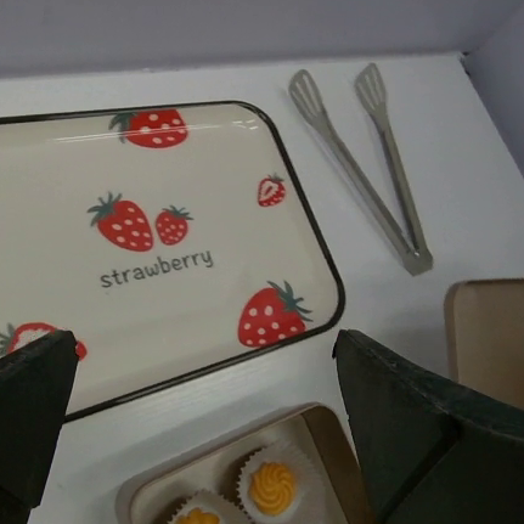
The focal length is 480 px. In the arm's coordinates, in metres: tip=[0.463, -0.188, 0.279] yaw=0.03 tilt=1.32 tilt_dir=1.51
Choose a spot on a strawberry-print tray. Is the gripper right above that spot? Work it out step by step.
Strawberry-print tray: at (153, 232)
Where the gripper would land: (101, 430)
Error right in the picture ≈ 0.029 m
Error up in the picture ≈ 0.177 m
Picture right, in the arm's axes = (cos(yaw), sin(yaw)) = (cos(0.03), sin(0.03)) = (1.000, 0.030)
Picture up, in the arm's axes = (-sin(yaw), cos(yaw)) = (-0.030, 1.000)
Move = error right × picture right + error up × picture up = 0.029 × (1.000, 0.030) + 0.177 × (-0.030, 1.000) = (0.024, 0.178) m
Target = tip + move = (0.463, -0.188) + (0.024, 0.178) = (0.487, -0.010) m
Length of the move = √(0.024² + 0.178²) = 0.180 m
Lined up (within 0.02 m)? 0.180 ≥ 0.02, so no
